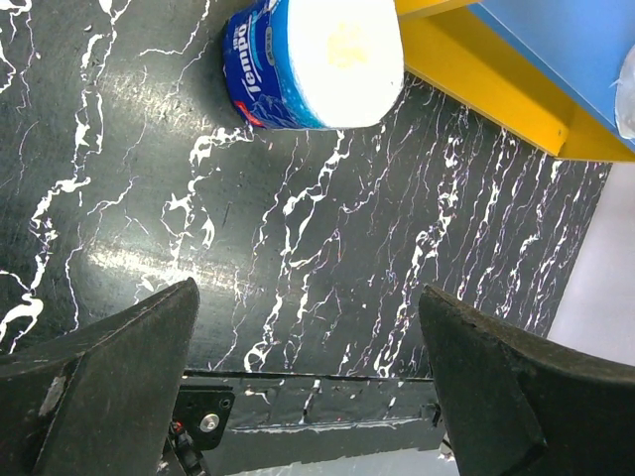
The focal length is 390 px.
So is the spot at (21, 327) further from the camera than 16cm, would you say? Answer: Yes.
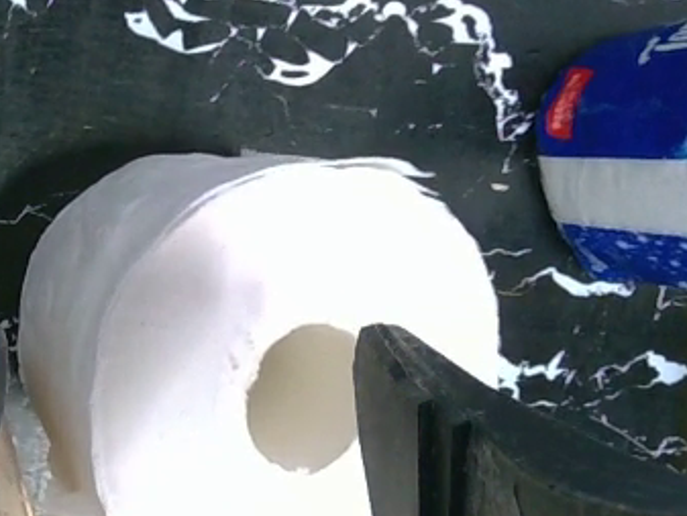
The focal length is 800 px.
So is the spot at (337, 92) further from the camera than 48cm, would you say? Answer: No.
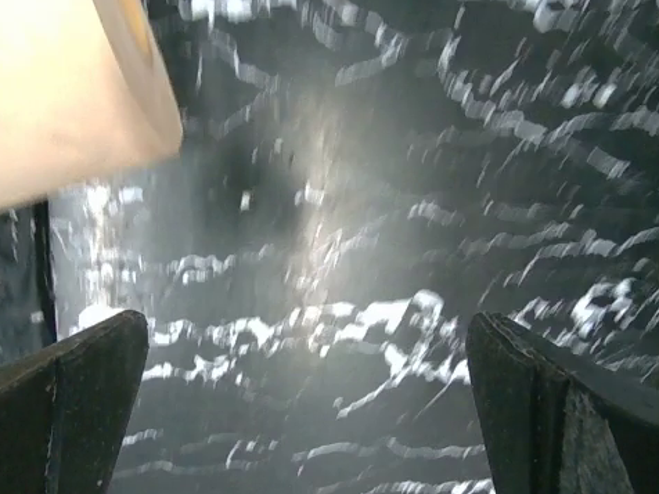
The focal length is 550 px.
So is the spot at (622, 199) further from the camera than 60cm, would you say? Answer: No.
